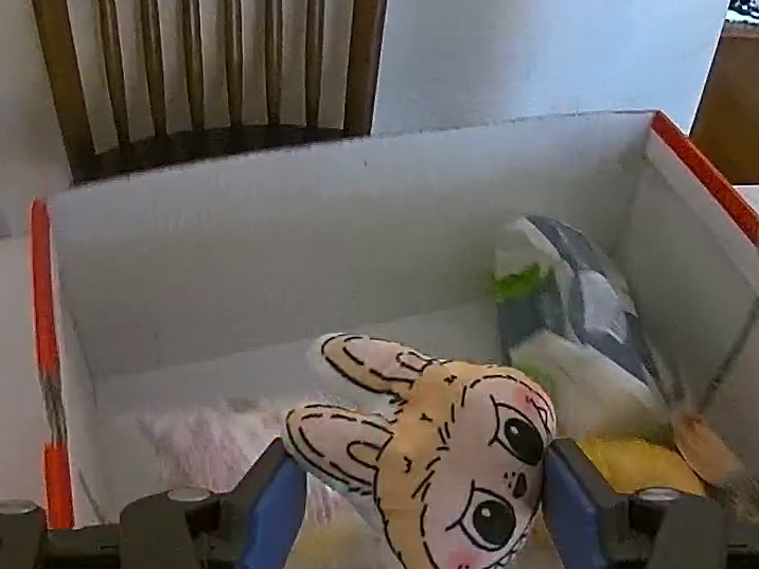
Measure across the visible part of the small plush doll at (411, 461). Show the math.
True span ~ 3.7 cm
Endpoints: (390, 555), (435, 360)
Span in the image = sqrt((435 - 390)**2 + (555 - 360)**2) = 200 px
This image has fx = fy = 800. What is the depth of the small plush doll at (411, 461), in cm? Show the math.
Distance from the camera = focal length * true span / span in the image = 800 * 3.7 / 200 = 14.8 cm
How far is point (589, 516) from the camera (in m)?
0.107
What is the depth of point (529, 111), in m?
1.244
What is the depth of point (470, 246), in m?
0.371
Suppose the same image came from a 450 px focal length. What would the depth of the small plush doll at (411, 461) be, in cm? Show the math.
Distance from the camera = focal length * true span / span in the image = 450 * 3.7 / 200 = 8.3 cm
